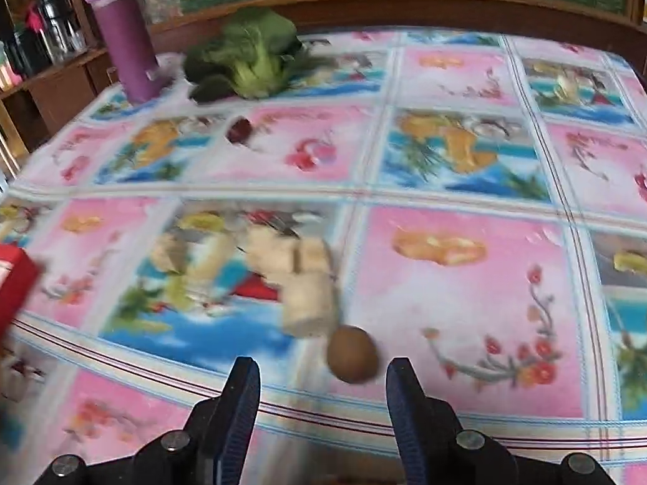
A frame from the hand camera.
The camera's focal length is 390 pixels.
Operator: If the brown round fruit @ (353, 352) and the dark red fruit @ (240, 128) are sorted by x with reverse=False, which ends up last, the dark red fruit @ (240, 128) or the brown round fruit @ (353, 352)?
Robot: the brown round fruit
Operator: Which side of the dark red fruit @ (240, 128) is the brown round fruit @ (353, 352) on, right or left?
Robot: right
